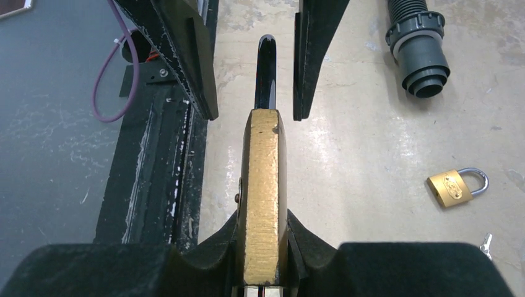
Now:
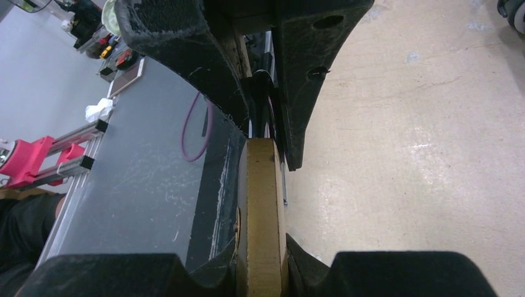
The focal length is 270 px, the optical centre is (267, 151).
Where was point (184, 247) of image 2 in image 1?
[96, 209]
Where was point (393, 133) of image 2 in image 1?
[304, 119]
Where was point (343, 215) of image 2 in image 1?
hidden
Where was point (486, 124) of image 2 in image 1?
[367, 122]
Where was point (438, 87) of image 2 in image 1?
[340, 88]
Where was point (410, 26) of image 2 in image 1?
hidden
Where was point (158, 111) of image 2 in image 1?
[60, 59]
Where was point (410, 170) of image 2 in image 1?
[313, 150]
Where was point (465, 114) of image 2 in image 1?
[355, 112]
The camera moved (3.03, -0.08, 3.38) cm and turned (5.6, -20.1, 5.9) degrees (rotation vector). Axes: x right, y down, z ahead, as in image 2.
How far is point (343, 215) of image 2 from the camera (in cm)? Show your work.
Same point in image 1: hidden, so can't triangulate
Depth by eye: about 28.6 cm
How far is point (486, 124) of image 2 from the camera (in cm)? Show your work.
Same point in image 1: (367, 122)
Lens distortion: small
With the camera's turn undone = (367, 122) rotated by (-5.6, 20.1, -5.9) degrees = (492, 127)
Disparity in x = 492 - 486 = 6 px, too small to triangulate
Depth by eye: about 24.4 cm
